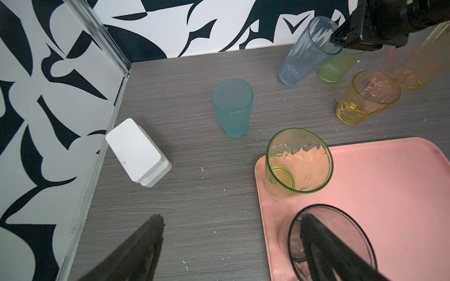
Where along the depth axis is the pink tray at (388, 185), counting from the camera?
Answer: 0.309 m
The pink tray at (388, 185), left or right of the fingertips, and how much?
Answer: right by 0.313 m
